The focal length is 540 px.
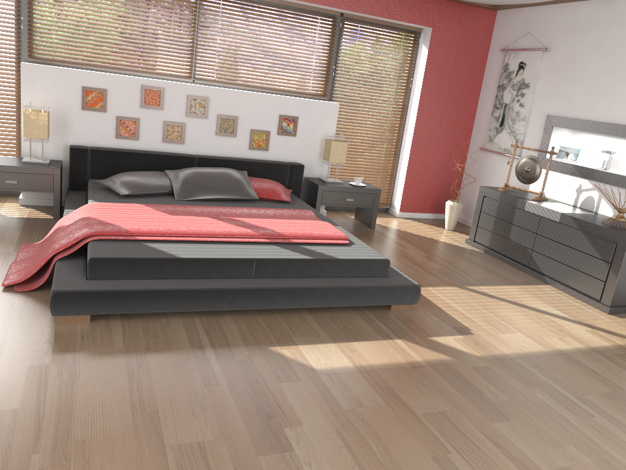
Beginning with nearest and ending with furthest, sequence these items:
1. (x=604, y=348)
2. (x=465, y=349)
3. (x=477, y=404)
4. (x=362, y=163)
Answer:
(x=477, y=404) < (x=465, y=349) < (x=604, y=348) < (x=362, y=163)

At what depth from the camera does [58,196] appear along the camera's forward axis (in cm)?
444

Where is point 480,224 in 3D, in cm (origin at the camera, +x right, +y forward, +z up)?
(167, 539, 11)

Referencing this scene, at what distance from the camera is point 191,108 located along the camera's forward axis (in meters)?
5.04

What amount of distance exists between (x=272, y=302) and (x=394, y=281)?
85 cm

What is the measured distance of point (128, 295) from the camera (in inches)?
112

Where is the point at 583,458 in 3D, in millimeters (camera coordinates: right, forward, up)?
(1124, 2253, -929)

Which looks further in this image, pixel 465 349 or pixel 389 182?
pixel 389 182

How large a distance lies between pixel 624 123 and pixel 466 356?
113 inches

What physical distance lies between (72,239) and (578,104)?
4.46 meters

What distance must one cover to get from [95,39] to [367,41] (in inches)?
108

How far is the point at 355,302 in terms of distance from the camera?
3378mm

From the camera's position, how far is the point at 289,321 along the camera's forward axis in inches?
125

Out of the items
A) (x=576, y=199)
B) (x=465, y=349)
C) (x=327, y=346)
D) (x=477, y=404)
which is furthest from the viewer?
(x=576, y=199)

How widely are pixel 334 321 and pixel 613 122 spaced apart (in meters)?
3.21

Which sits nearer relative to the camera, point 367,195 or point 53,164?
point 53,164

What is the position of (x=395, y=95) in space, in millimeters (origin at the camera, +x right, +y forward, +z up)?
(921, 6072, 1558)

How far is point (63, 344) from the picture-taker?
2.58 m

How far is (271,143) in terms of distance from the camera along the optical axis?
543cm

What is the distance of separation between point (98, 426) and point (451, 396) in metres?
1.57

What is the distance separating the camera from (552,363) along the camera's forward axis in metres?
3.10

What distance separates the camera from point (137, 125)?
4909mm

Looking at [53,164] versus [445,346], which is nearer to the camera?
[445,346]
